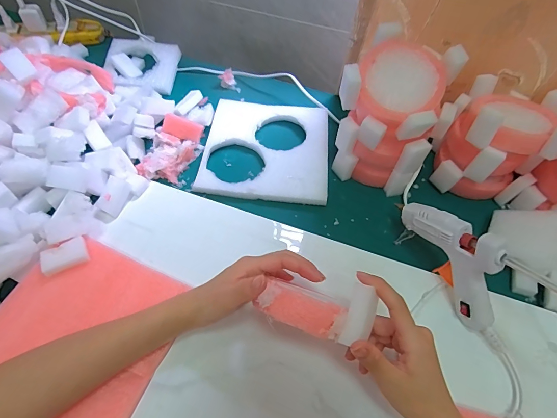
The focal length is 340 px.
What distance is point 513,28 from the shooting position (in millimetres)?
404

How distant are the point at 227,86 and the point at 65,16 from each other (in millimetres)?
308

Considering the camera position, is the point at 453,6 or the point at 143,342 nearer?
the point at 143,342

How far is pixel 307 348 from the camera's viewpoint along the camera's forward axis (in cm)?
33.3

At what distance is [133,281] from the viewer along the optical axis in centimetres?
35.4

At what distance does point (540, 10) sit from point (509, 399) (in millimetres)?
416

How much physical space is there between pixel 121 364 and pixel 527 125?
51.0 centimetres

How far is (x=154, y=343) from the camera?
29.8cm

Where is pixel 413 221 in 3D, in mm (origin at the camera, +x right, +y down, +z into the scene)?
(152, 14, 381)

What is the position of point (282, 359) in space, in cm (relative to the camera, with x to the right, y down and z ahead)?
(0.3, 14.6, 32.5)

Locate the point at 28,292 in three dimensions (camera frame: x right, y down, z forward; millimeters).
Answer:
(-256, 86, 341)

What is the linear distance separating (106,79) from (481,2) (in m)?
0.528

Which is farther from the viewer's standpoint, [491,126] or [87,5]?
[87,5]

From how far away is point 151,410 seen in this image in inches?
11.79

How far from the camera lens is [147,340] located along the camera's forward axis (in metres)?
0.294

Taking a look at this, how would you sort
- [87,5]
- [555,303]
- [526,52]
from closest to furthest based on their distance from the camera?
[555,303] < [526,52] < [87,5]

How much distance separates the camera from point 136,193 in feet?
1.394

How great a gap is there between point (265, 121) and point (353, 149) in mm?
156

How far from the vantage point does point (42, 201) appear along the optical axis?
393 mm

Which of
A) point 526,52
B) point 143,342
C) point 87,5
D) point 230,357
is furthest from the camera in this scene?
point 87,5

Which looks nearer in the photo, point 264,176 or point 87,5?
point 264,176

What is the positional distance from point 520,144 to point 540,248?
0.123m

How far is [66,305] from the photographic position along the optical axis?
1.101 ft
